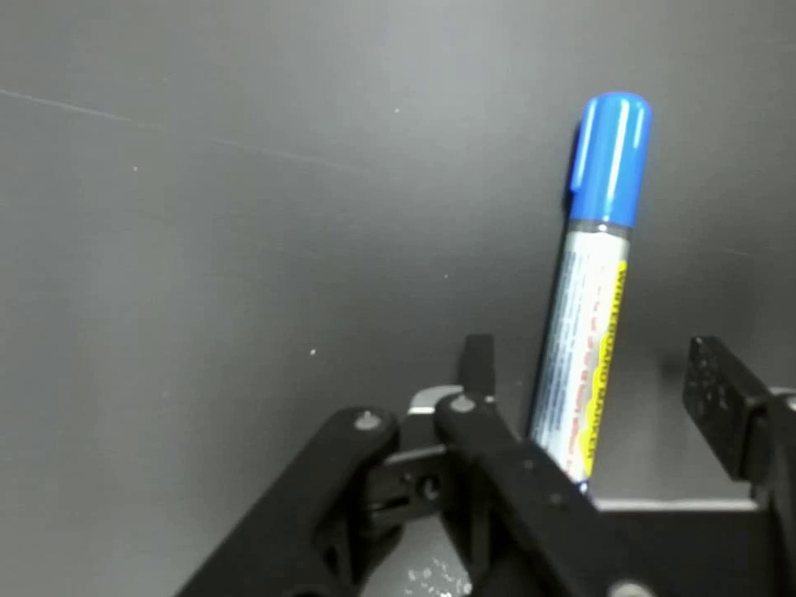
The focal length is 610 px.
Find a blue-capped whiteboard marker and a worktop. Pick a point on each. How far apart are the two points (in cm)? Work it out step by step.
Blue-capped whiteboard marker: at (586, 316), depth ≈ 16.9 cm
Worktop: at (200, 290), depth ≈ 17.0 cm
Difference across the image ≈ 10.8 cm
Depth difference = 17.0 − 16.9 = 0.1 cm
Straight-line distance = √(difference across the image² + depth difference²) = √(10.8² + 0.1²) = 10.8 cm
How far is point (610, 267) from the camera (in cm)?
16.9
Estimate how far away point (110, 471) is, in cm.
17.0
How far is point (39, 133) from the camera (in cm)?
16.5
